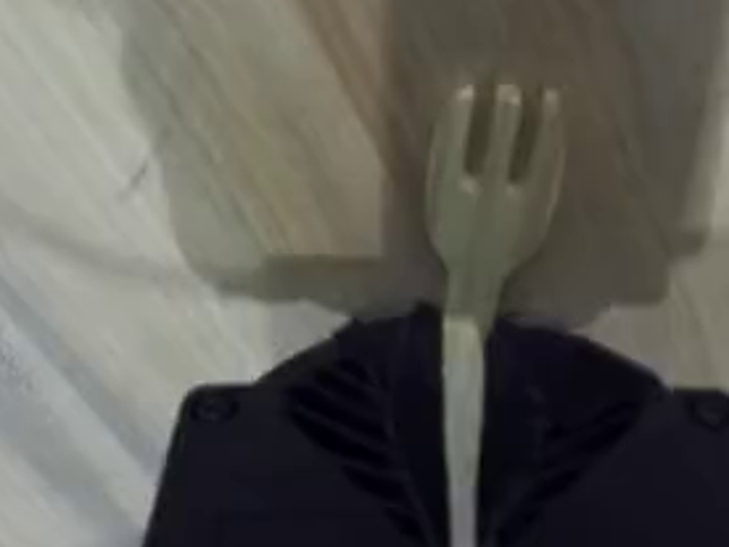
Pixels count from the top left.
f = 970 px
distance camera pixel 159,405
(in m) 0.224
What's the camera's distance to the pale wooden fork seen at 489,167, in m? 0.179
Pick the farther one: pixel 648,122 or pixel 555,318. pixel 555,318
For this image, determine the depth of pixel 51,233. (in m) 0.199
